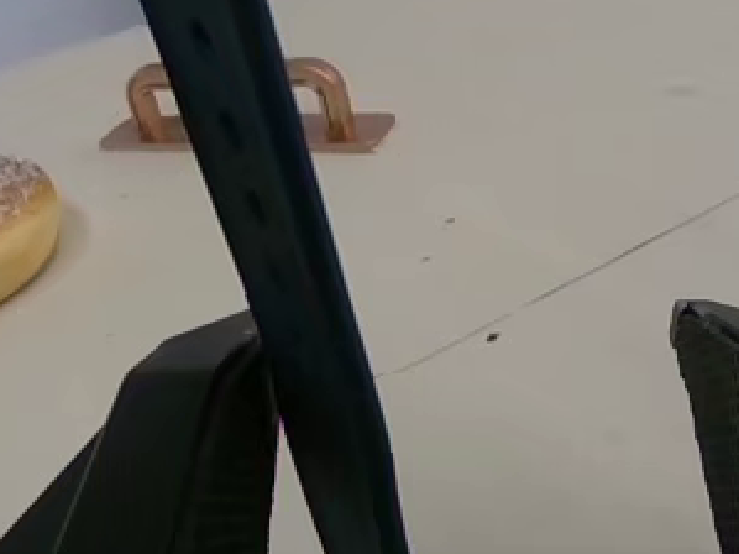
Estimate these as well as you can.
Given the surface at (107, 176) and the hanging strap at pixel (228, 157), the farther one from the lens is the surface at (107, 176).
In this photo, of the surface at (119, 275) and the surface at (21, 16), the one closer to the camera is the surface at (119, 275).
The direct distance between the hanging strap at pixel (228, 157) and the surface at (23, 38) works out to 29.5 inches.
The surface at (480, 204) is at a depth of 13.6 inches.
